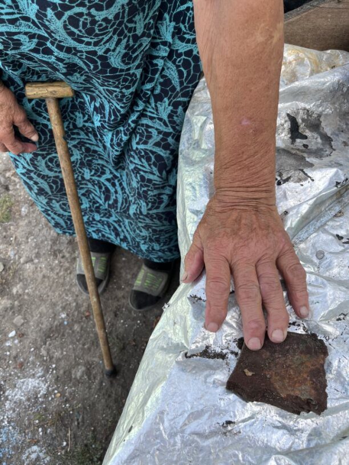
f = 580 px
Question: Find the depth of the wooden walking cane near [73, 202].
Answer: approx. 58.5 inches

